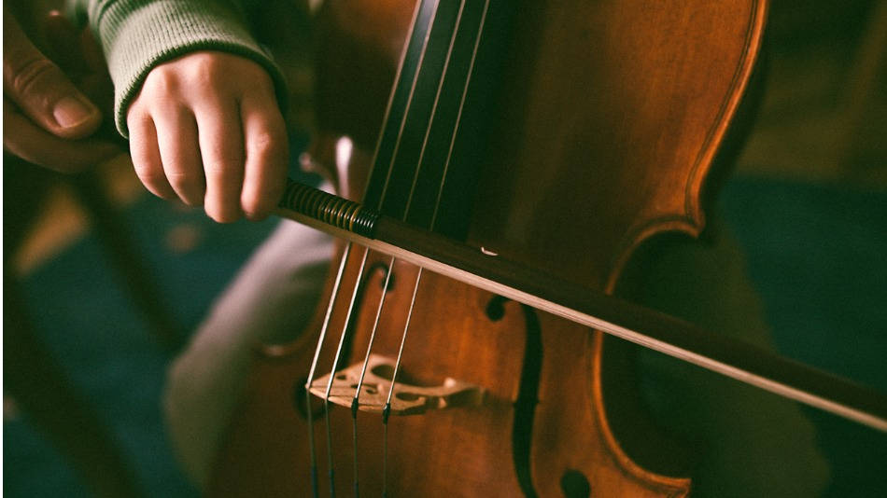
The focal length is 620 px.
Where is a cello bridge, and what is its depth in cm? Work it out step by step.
Position in the image: (401, 390)
Edge pixels: (312, 382), (482, 399)
Apparent size = √((482 - 312)² + (399 - 382)²) = 171 px
Actual size ≈ 7.8 cm
Depth = focal length · actual size / apparent size = 620 · 7.8 / 171 = 28.3 cm
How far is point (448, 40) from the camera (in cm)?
31.4
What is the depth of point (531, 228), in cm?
31.4
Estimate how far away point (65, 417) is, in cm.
43.0
